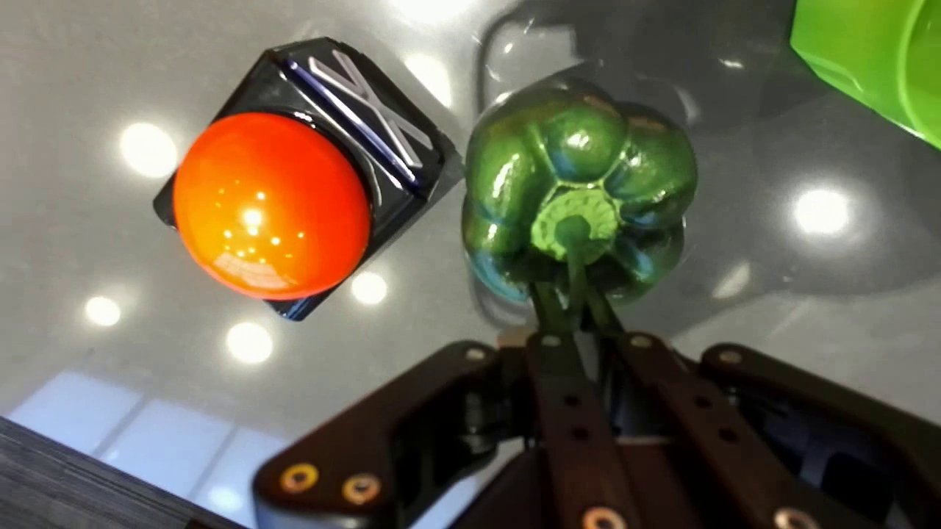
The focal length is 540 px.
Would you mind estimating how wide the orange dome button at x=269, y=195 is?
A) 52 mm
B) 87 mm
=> B)
